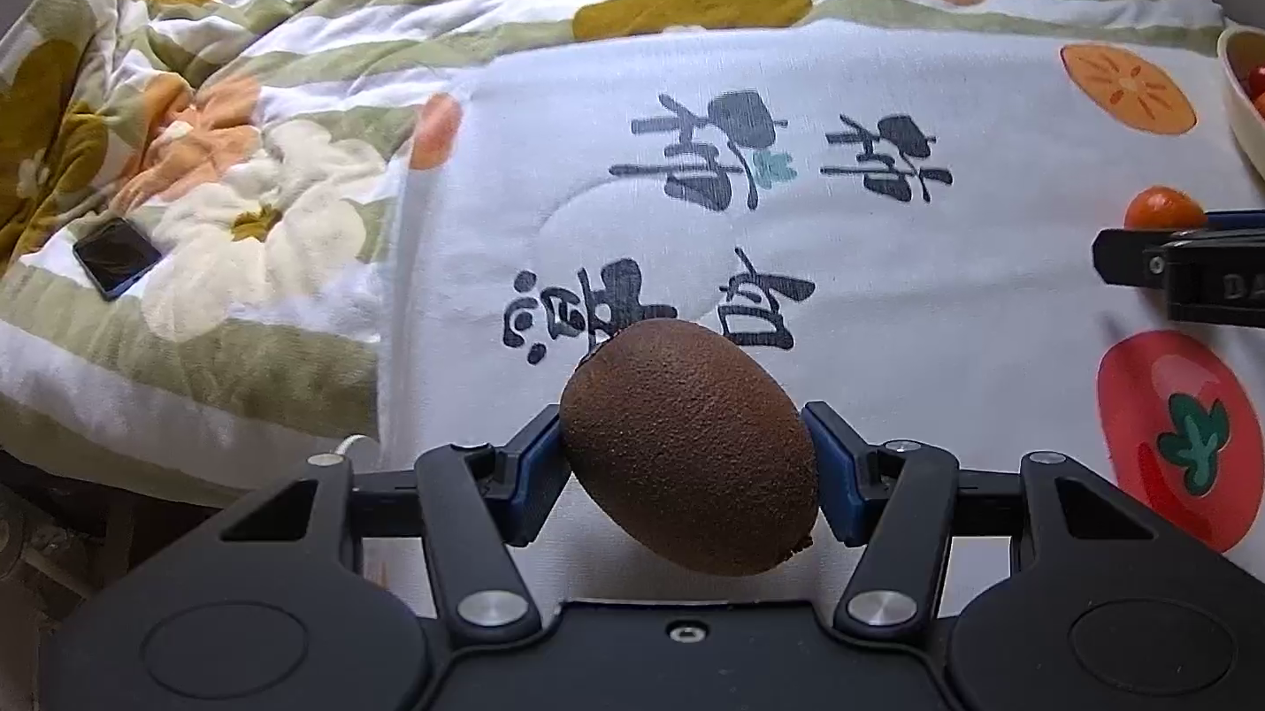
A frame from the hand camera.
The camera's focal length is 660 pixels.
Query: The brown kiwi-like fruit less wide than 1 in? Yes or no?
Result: no
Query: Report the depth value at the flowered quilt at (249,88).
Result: roughly 25.7 in
